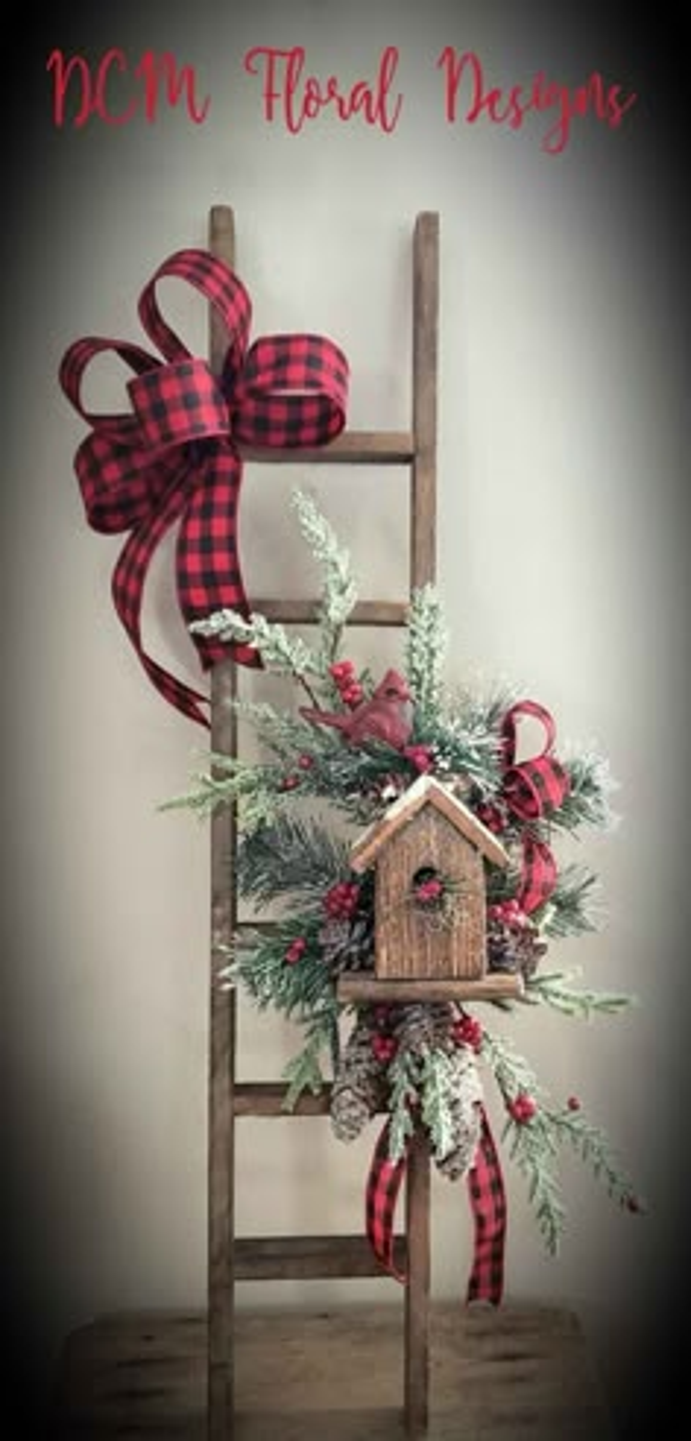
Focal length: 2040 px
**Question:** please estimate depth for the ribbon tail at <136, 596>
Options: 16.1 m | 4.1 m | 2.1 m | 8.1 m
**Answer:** 2.1 m

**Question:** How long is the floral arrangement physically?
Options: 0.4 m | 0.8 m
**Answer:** 0.8 m

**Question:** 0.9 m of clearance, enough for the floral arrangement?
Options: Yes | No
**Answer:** Yes

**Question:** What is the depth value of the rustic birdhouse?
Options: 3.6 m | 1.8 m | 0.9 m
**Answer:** 1.8 m

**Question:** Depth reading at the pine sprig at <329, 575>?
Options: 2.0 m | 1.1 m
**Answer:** 2.0 m

